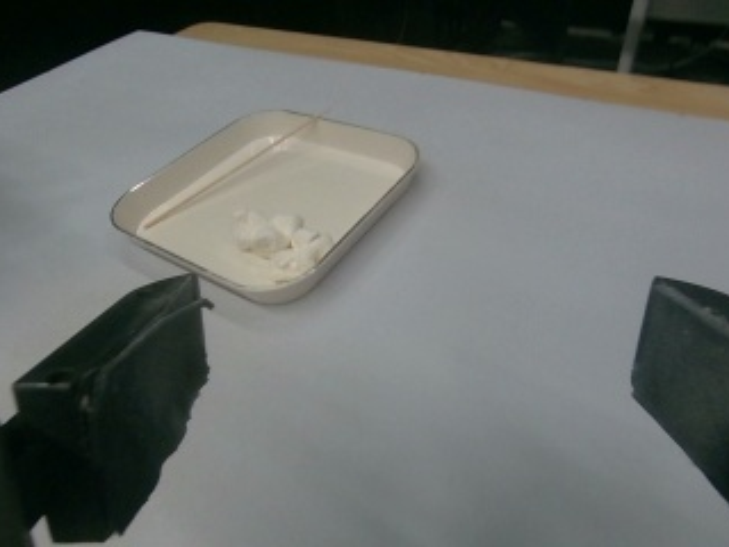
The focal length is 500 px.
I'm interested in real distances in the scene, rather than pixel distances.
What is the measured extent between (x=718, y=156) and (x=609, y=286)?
5.47 inches

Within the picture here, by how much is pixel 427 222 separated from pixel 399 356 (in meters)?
0.09

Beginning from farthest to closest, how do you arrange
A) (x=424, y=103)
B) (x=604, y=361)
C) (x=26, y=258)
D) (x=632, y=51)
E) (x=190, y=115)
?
(x=632, y=51) → (x=190, y=115) → (x=424, y=103) → (x=26, y=258) → (x=604, y=361)

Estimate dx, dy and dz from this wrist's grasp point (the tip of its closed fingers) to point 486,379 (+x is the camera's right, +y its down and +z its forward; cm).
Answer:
(4.1, 3.7, 9.2)

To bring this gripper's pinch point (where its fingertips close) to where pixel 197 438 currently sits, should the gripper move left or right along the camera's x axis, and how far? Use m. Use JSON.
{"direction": "left", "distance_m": 0.078}

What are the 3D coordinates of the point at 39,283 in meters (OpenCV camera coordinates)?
(-0.186, 0.006, 0.284)

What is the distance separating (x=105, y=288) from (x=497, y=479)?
22.5 centimetres

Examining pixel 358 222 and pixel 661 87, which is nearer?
pixel 358 222

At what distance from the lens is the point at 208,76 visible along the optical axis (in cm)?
47.6

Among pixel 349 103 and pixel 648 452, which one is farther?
pixel 349 103

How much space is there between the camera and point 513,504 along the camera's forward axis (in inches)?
6.63

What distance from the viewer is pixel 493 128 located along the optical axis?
34.6 centimetres

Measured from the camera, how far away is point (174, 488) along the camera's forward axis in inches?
7.37

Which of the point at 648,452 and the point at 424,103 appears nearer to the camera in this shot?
the point at 648,452

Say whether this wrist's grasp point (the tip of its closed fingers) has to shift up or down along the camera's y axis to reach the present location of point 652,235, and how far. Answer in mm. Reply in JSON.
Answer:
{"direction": "up", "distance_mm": 26}

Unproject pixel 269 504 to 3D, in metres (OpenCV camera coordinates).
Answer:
(-0.034, 0.084, 0.179)

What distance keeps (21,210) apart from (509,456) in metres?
0.35

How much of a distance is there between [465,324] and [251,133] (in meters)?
0.23

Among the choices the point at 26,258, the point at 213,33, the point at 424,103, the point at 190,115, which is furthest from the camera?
the point at 213,33

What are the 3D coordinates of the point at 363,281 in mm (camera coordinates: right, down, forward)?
(-1, 4, 255)

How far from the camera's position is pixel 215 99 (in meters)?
0.44

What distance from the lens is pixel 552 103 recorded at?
0.36 meters

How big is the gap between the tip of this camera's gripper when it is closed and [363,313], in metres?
0.13

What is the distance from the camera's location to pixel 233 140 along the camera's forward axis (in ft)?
1.18

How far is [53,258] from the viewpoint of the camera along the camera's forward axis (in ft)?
0.98

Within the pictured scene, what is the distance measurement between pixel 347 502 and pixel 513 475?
60mm

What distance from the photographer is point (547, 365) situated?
206 mm
